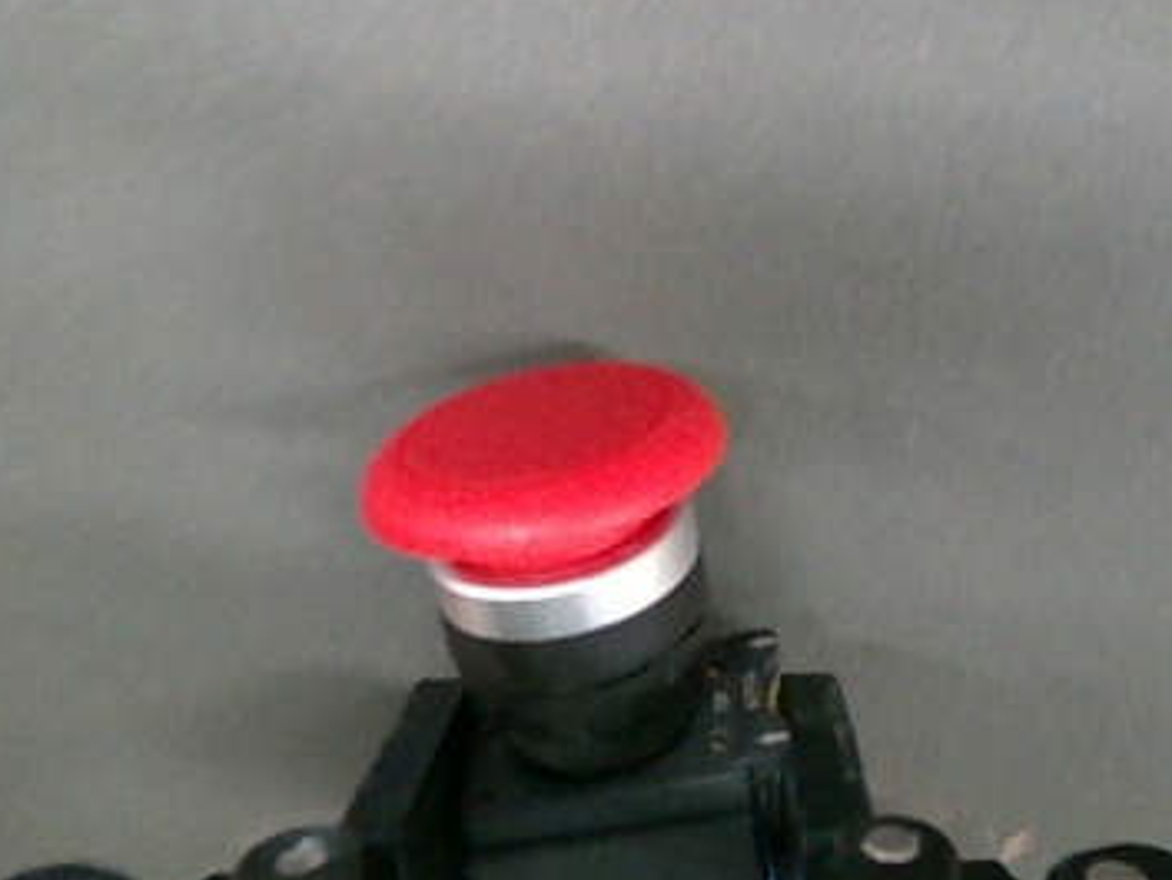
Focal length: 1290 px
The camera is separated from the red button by 12.9 centimeters.
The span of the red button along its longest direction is 3.9 centimeters.
